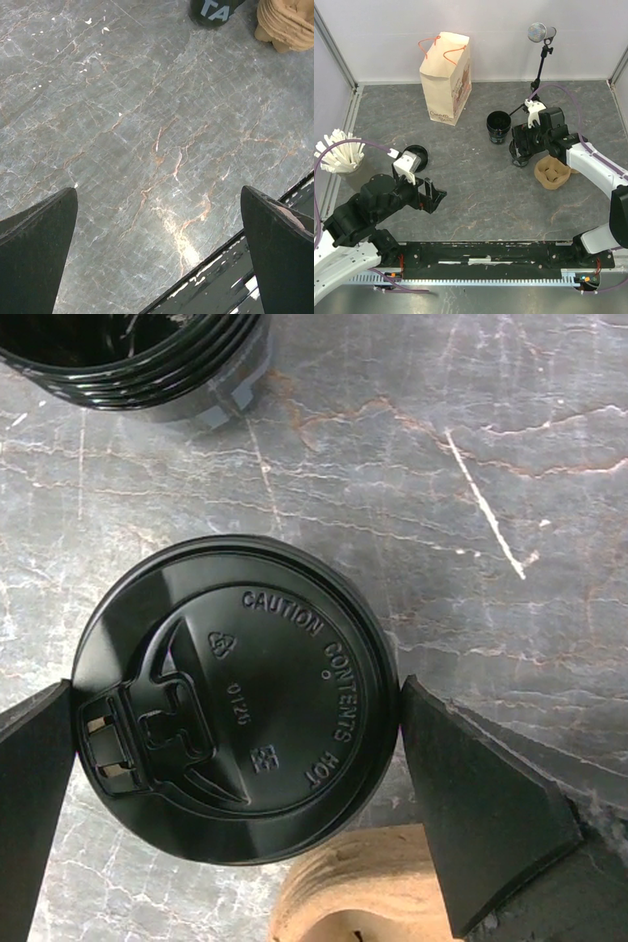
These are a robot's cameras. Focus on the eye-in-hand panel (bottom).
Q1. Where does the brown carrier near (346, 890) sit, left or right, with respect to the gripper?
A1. right

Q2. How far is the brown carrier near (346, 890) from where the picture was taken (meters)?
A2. 0.176 m

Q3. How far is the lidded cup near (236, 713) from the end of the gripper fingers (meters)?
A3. 0.010 m

